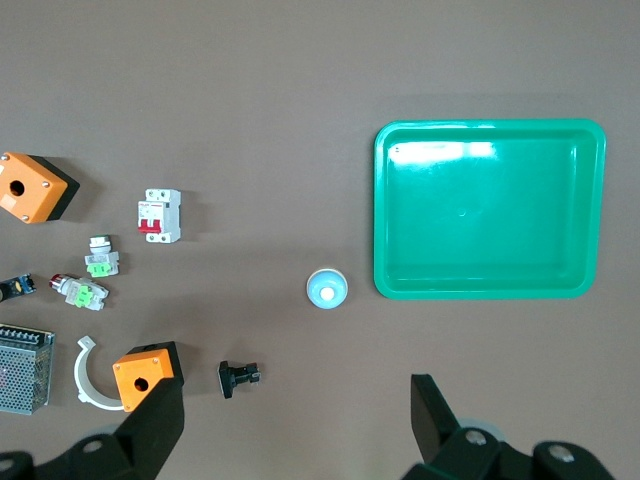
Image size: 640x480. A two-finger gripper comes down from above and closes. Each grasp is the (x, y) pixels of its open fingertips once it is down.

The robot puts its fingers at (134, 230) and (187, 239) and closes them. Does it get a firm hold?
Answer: Yes

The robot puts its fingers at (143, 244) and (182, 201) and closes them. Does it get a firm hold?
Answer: Yes

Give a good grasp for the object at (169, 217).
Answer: [[136, 213], [183, 209]]

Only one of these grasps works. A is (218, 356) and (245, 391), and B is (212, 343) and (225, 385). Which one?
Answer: A

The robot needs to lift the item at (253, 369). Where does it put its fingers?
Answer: [[216, 361], [263, 383]]

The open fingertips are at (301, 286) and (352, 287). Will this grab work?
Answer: Yes

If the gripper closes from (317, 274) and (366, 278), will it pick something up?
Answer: No

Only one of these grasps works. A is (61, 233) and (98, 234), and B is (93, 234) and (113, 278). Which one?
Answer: B

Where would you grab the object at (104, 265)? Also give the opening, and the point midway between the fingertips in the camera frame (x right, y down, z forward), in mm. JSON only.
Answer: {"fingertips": [[104, 278], [106, 231]], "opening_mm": 75, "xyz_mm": [-342, 22, 607]}

